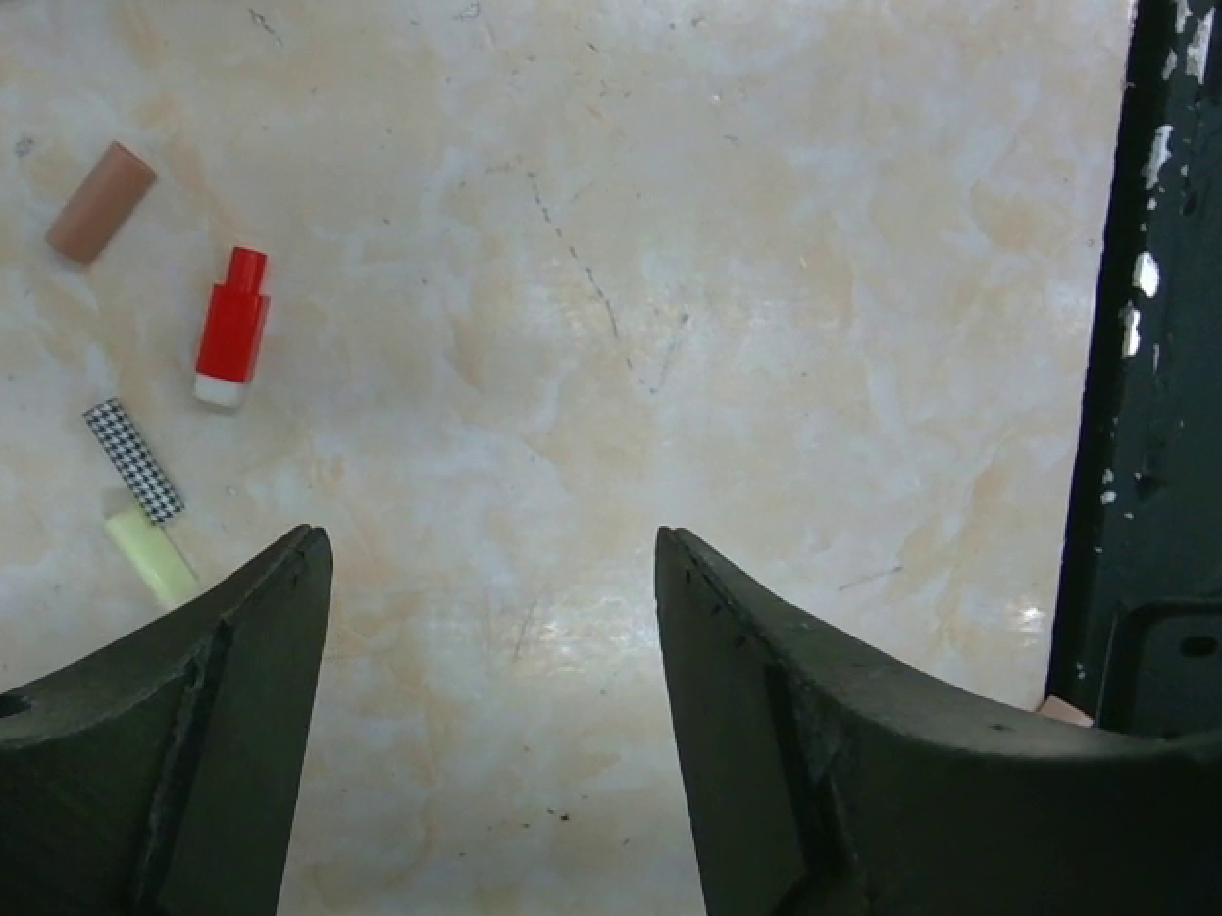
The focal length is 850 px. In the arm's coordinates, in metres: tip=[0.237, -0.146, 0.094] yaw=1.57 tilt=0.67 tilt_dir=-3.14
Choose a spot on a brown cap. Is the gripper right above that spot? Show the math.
Brown cap: pixel (120, 179)
Going straight down, the gripper lands at: (492, 452)
Error right in the picture ≈ -0.092 m
Error up in the picture ≈ 0.073 m
Picture right, in the arm's axes = (cos(yaw), sin(yaw)) = (cos(1.57), sin(1.57)) = (0.001, 1.000)
Picture up, in the arm's axes = (-sin(yaw), cos(yaw)) = (-1.000, 0.001)
Move = error right · picture right + error up · picture up = -0.092 · (0.001, 1.000) + 0.073 · (-1.000, 0.001) = (-0.073, -0.092) m
Target = tip + move = (0.237, -0.146) + (-0.073, -0.092) = (0.164, -0.238) m
Length of the move = √((-0.073)² + (-0.092)²) = 0.117 m
Lined up (within 0.02 m)? 0.117 ≥ 0.02, so no
